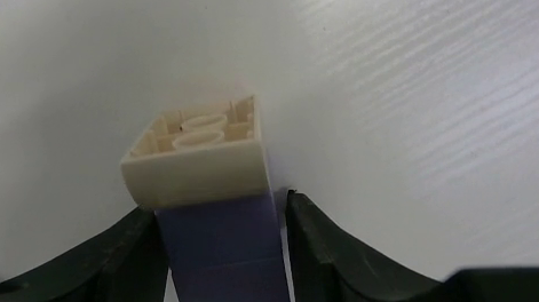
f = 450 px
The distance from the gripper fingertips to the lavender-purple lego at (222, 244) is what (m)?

Roughly 0.032 meters

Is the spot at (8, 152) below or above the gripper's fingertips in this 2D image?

Above

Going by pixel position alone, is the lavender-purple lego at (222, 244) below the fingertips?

Yes

